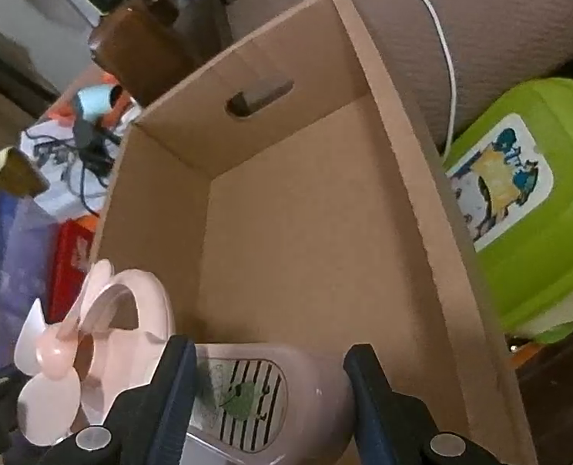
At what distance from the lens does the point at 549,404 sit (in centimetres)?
55.3

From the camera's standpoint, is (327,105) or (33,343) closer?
(33,343)

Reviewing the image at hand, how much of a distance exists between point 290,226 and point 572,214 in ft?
0.784

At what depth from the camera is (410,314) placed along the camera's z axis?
0.951 ft

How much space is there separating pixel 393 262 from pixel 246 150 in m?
0.216

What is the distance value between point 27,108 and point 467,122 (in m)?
1.060

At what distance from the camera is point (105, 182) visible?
673mm

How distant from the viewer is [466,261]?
17.5 cm

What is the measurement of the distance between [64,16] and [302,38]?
3.179 ft

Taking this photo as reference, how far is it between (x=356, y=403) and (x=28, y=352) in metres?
0.151

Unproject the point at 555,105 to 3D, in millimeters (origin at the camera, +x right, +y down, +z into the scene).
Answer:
(247, -115, 373)

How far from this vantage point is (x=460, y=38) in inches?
16.08

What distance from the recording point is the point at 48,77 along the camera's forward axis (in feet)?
3.721

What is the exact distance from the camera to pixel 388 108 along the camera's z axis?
232 millimetres

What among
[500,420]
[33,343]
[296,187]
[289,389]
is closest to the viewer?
[289,389]

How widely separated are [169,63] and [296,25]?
0.474 ft

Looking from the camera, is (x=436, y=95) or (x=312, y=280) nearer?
(x=312, y=280)

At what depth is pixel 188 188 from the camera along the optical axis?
46.5 cm

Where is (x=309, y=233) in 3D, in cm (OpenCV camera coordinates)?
(1.9, 0.1, 38.0)

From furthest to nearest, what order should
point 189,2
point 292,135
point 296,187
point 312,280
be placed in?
1. point 189,2
2. point 292,135
3. point 296,187
4. point 312,280

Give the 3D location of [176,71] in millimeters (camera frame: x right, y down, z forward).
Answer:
(-110, -162, 448)

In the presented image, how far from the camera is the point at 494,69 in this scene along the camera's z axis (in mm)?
410

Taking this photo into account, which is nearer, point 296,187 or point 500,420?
point 500,420
